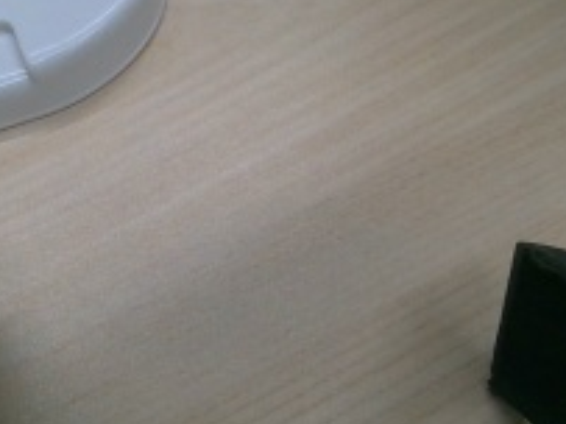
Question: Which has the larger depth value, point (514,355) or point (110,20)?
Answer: Point (110,20)

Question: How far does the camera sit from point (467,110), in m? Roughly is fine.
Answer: 0.13 meters

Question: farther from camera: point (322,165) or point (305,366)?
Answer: Point (322,165)

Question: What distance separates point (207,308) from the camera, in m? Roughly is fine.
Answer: 0.10 meters

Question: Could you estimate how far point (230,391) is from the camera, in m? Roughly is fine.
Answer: 0.10 meters

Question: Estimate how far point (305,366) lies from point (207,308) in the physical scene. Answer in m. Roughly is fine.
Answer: 0.02 meters

